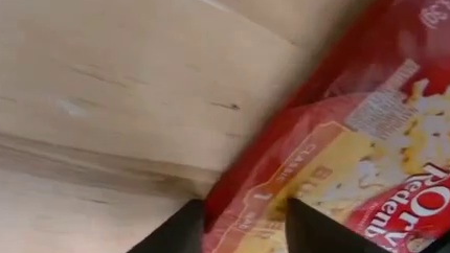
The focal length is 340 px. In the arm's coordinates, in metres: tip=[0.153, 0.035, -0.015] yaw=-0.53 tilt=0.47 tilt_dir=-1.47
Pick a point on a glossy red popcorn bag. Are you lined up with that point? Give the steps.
Glossy red popcorn bag: pixel (413, 124)
Going straight down, the gripper lands at: (249, 210)
Gap right in the image ≈ 0.049 m
Gap up in the image ≈ 0.027 m
Image right, in the arm's axes = (cos(yaw), sin(yaw)) = (cos(-0.53), sin(-0.53)) = (0.863, -0.506)
Image up, in the arm's axes = (-sin(yaw), cos(yaw)) = (0.506, 0.863)
Move = gap right × image right + gap up × image up = 0.049 × (0.863, -0.506) + 0.027 × (0.506, 0.863) = (0.056, -0.001) m
New position = tip + move = (0.153, 0.035) + (0.056, -0.001) = (0.209, 0.034) m
Distance to move = √(0.056² + (-0.001)²) = 0.056 m
Lined up (within 0.02 m)? 0.056 ≥ 0.02, so no
